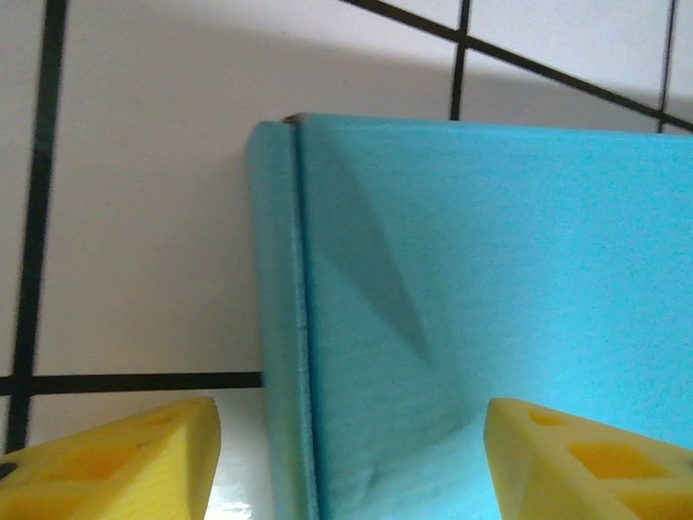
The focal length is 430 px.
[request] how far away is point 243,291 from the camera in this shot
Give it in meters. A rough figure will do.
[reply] 0.10m.
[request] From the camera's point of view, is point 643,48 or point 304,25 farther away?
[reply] Point 643,48.
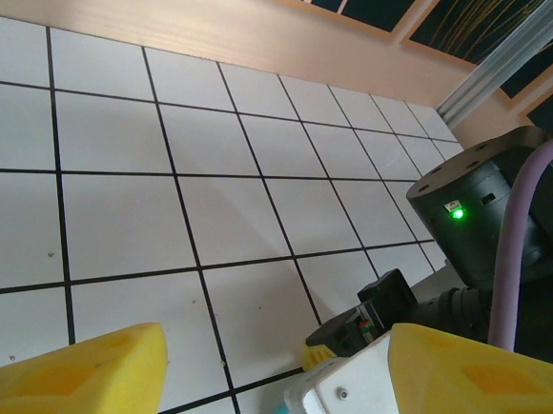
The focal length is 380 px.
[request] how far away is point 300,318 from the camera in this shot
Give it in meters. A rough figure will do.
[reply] 0.34m.
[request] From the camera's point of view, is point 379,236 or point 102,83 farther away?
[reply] Point 379,236.
